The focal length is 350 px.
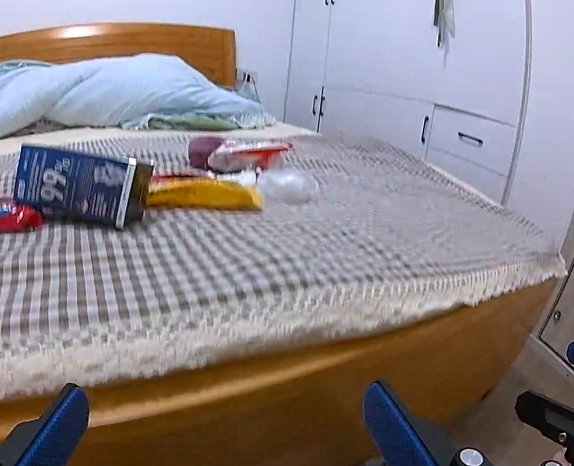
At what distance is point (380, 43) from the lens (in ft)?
5.096

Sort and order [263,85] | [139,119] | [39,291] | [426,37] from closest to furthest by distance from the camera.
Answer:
[39,291], [139,119], [426,37], [263,85]

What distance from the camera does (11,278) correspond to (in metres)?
0.184

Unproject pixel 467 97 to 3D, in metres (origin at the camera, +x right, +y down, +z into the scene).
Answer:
(0.752, -0.572, 1.202)

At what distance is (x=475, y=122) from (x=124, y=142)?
125.8cm

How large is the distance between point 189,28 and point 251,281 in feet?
6.926

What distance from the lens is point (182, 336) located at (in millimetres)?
186

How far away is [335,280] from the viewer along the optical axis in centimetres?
26.4

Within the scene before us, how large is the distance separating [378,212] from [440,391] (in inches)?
10.21

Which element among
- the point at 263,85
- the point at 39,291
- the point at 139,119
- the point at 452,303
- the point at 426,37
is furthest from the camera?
the point at 263,85

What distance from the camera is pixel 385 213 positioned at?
0.484 meters

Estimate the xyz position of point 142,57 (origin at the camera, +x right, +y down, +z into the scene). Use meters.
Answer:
(-0.544, -0.749, 1.207)

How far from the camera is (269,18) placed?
2079 mm

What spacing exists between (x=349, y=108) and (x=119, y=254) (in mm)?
1814

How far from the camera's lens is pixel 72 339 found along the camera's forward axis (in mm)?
159

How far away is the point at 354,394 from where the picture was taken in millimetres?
258

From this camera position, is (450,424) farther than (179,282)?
Yes

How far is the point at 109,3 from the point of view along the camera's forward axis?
5.044 feet

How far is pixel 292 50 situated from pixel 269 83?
30.7cm

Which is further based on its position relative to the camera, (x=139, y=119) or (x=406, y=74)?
(x=406, y=74)

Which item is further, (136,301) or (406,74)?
(406,74)

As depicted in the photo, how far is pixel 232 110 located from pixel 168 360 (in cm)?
119.7

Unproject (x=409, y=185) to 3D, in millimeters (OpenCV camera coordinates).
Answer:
(267, -108, 715)
